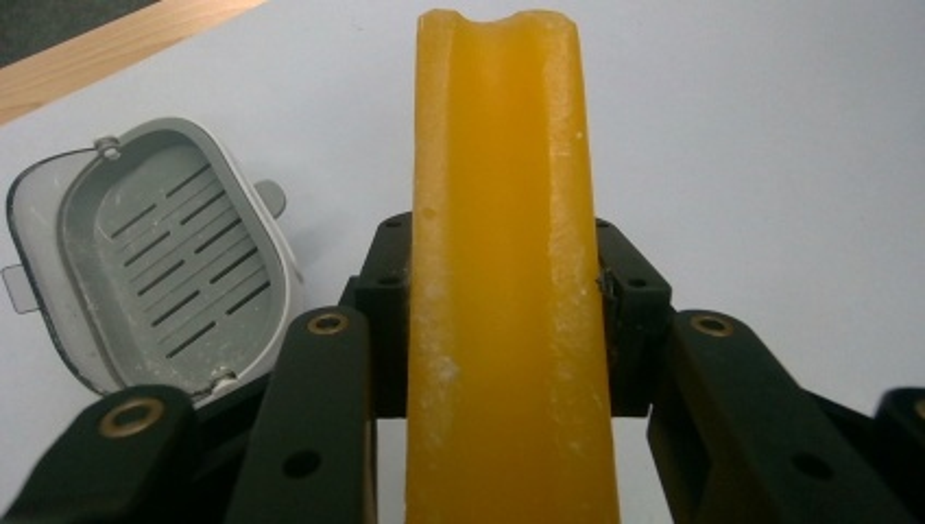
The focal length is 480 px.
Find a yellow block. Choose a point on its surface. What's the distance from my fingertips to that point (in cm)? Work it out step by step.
Where the fingertips would meet: pixel (483, 241), depth ≈ 10.8 cm
Yellow block: pixel (509, 400), depth ≈ 7.3 cm
Forward = object depth - fingertip depth = 7.3 - 10.8 = -3.5 cm
Right of the fingertips ≈ 0.2 cm
Down from the fingertips ≈ 2.6 cm
Distance = √(forward² + right² + down²) = √((-3.5)² + 0.2² + 2.6²) = 4.4 cm
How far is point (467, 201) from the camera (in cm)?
8.3
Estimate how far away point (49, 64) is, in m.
0.30
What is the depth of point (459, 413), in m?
0.07
